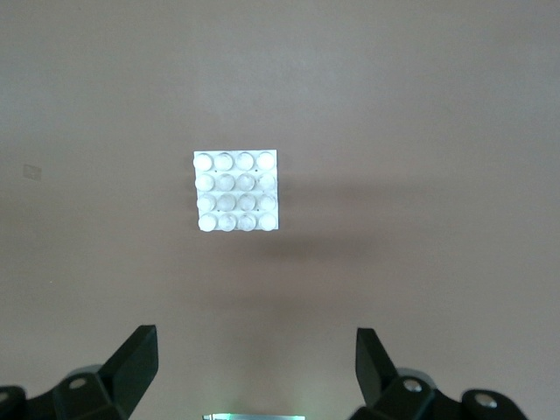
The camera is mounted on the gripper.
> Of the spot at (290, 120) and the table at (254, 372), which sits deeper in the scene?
the table at (254, 372)
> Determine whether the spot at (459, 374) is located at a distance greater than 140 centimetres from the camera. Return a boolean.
false
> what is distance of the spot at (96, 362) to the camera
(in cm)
about 62.3 centimetres
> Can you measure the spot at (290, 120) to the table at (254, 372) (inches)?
about 17.6 inches
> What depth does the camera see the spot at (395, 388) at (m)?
about 0.103 metres
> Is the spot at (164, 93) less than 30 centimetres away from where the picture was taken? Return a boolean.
false
